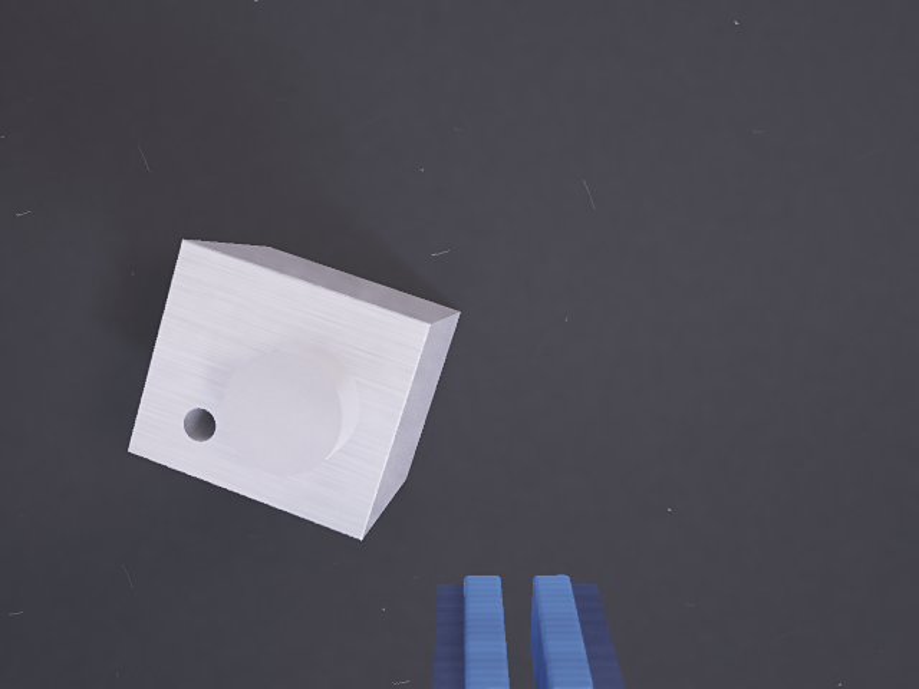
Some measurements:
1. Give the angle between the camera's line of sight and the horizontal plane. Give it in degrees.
80
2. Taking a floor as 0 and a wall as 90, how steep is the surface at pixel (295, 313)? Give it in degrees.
0
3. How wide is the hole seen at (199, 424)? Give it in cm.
1.1
